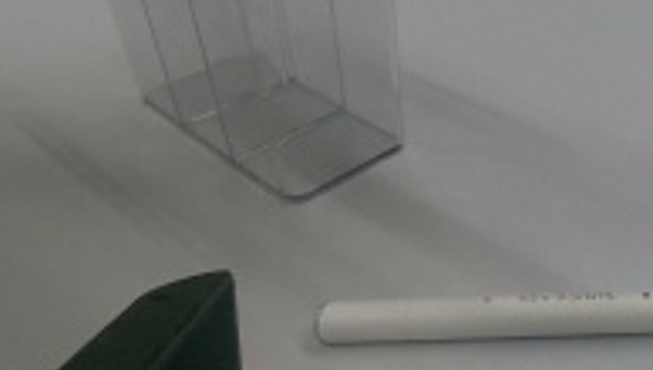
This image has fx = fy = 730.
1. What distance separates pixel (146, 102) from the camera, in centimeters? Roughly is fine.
36 centimeters
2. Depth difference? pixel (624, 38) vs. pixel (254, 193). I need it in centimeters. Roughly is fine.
8 centimeters
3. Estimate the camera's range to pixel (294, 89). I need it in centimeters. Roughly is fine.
27 centimeters
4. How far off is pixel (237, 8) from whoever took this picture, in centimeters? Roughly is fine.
25 centimeters
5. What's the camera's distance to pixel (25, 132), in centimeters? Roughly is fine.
35 centimeters
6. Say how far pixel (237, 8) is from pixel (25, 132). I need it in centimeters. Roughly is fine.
15 centimeters
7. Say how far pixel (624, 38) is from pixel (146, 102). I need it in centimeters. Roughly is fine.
24 centimeters
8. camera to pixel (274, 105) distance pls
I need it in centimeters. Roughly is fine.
27 centimeters
